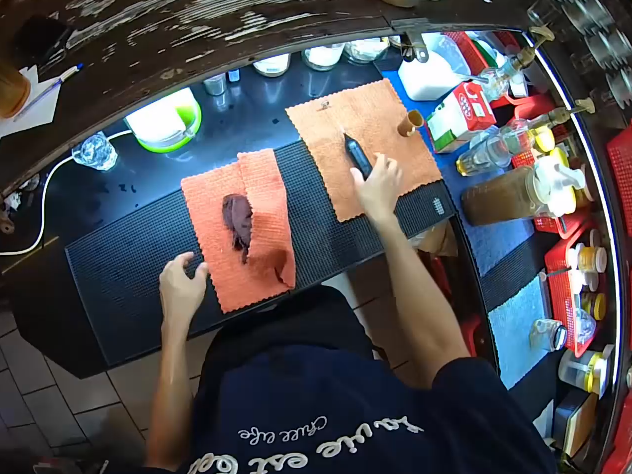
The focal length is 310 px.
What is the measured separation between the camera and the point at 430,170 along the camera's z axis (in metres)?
0.703

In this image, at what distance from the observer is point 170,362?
38.4cm

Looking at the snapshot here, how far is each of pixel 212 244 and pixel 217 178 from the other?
0.143 meters

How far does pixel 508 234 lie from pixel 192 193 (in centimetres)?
83.1

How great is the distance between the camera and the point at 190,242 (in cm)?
59.5

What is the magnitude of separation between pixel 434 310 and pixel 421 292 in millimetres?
36

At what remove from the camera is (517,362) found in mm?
739

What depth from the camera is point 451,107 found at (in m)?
0.598

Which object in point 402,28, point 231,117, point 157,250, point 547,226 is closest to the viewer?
point 402,28

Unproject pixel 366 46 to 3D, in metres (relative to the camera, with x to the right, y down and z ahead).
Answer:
(0.147, -0.478, 0.660)

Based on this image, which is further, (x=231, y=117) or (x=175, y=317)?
(x=231, y=117)

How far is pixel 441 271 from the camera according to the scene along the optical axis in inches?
44.07

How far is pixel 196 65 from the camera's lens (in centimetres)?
30.9

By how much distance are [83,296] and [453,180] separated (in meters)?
0.943

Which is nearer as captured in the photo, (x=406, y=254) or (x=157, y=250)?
(x=406, y=254)

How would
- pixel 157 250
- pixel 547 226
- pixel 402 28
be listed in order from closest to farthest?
pixel 402 28, pixel 157 250, pixel 547 226

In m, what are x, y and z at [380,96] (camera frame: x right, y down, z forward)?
(0.177, -0.357, 0.716)

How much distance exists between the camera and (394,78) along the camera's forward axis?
72.5cm

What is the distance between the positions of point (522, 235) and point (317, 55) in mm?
755

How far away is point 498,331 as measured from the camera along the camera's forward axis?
727 mm

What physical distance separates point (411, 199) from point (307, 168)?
0.261m

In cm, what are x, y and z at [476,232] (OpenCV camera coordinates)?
(42.4, -1.4, 72.4)

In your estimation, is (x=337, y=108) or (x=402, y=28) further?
(x=337, y=108)
